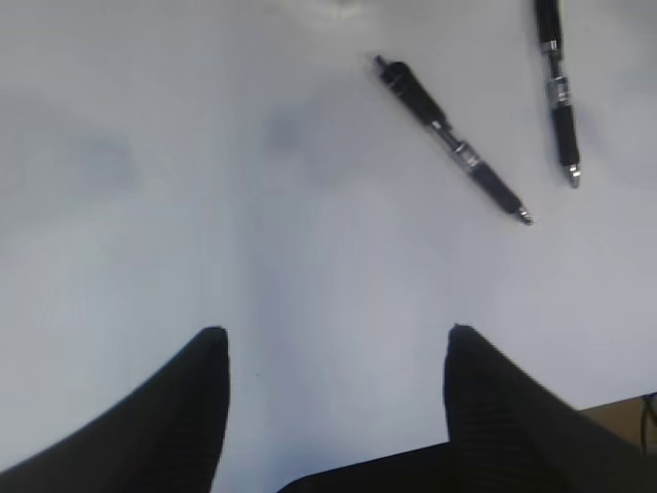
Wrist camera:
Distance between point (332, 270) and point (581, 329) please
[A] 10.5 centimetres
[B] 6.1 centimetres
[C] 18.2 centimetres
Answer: C
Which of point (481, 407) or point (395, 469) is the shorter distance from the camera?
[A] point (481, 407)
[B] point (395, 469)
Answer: A
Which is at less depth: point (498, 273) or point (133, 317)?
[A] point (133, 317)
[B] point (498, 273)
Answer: A
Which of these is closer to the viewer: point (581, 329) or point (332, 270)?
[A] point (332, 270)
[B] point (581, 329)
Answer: A
